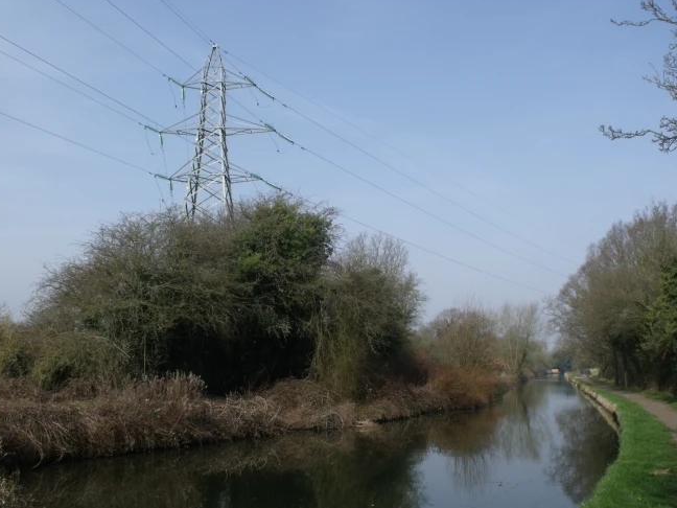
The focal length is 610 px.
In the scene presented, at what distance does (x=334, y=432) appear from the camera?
2265 cm

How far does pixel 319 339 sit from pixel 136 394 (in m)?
8.45

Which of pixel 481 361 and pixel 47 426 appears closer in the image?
pixel 47 426

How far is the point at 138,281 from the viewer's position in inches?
759

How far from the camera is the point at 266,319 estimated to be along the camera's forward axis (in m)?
22.8

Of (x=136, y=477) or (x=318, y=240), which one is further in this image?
(x=318, y=240)

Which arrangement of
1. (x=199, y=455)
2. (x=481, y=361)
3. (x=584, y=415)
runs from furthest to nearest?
(x=481, y=361) > (x=584, y=415) > (x=199, y=455)

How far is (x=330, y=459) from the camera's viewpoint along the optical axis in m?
17.1

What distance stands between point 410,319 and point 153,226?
14934 mm

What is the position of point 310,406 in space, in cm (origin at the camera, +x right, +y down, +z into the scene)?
(-104, 569, 2293)

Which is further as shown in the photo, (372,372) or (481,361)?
(481,361)

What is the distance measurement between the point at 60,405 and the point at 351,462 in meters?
7.75

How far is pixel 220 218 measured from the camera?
79.8 feet

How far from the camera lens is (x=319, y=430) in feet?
74.6

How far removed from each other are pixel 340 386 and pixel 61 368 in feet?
33.9

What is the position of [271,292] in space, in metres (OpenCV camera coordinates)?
(-2.58, 1.46, 23.43)

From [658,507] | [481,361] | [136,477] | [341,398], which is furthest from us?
[481,361]

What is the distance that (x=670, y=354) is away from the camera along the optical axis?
2695 cm

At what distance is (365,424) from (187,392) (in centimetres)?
844

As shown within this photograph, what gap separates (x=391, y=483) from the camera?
554 inches

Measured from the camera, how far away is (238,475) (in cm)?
1490

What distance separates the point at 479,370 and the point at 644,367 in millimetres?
9057

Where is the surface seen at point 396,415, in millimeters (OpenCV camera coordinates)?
(2557, 7113, 26965)
